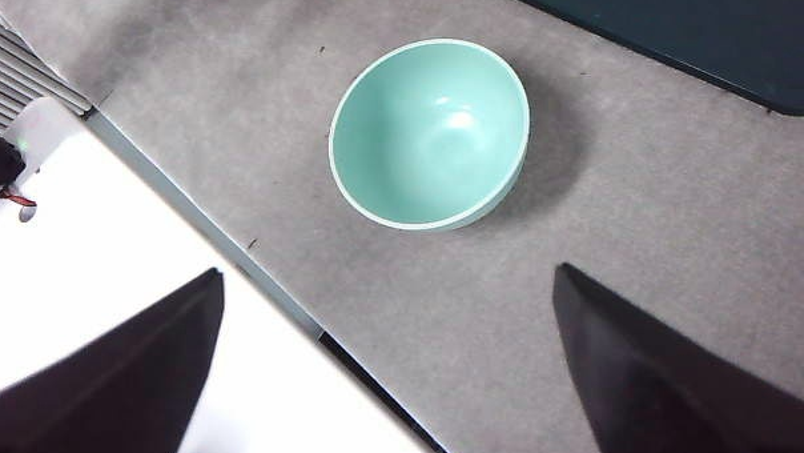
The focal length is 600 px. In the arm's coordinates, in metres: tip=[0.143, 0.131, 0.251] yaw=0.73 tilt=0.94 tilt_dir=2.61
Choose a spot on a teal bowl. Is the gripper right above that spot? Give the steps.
Teal bowl: at (429, 128)
Spot straight below the gripper: (559, 400)
Gap right in the picture ≈ -0.061 m
Gap up in the picture ≈ 0.167 m
Picture right, in the arm's axes = (cos(yaw), sin(yaw)) = (cos(0.73), sin(0.73)) = (0.745, 0.667)
Picture up, in the arm's axes = (-sin(yaw), cos(yaw)) = (-0.667, 0.745)
Move = gap right × picture right + gap up × picture up = -0.061 × (0.745, 0.667) + 0.167 × (-0.667, 0.745) = (-0.157, 0.084) m
New position = tip + move = (0.143, 0.131) + (-0.157, 0.084) = (-0.014, 0.215) m
Distance to move = √((-0.157)² + 0.084²) = 0.178 m
Lined up (within 0.02 m)? 0.178 ≥ 0.02, so no
